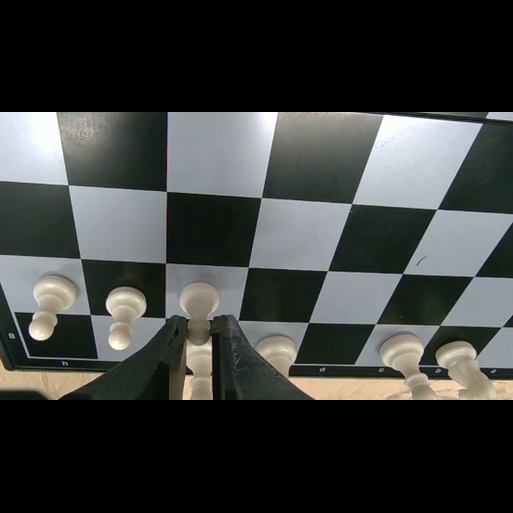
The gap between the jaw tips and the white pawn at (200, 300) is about 1 centimetre.
